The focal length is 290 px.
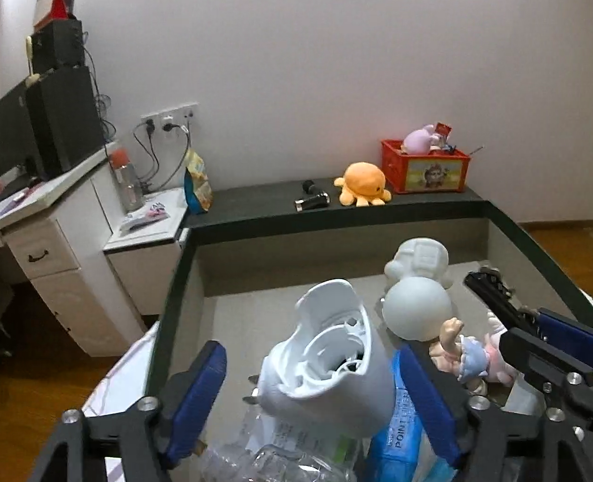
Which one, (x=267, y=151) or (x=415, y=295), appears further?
(x=267, y=151)

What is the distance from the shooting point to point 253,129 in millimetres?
1087

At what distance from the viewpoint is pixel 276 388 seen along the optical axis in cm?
9.6

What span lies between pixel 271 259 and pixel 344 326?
138mm

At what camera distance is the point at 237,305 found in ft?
0.742

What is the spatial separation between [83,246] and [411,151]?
3.973 feet

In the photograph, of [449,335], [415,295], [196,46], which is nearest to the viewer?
[449,335]

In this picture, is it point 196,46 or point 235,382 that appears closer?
point 235,382

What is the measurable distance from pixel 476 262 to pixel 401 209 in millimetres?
98

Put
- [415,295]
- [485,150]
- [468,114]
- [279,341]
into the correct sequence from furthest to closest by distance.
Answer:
[485,150] > [468,114] > [279,341] > [415,295]

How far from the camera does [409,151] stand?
1031 millimetres

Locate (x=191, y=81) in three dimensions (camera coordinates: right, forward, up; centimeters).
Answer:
(-40.6, 94.4, 61.9)

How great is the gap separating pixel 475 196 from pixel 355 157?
536 millimetres

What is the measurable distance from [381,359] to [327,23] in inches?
45.92

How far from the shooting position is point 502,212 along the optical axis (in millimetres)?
218

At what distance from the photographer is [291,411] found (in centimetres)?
9.3

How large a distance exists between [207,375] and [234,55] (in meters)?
1.130

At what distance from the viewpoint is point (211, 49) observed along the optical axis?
0.884m

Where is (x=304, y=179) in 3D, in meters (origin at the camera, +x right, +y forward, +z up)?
(0.034, 1.223, 0.265)

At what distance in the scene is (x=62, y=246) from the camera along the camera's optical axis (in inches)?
26.16

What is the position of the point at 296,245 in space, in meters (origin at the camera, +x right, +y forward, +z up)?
(0.000, 0.238, -0.003)

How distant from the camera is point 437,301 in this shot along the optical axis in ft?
0.524
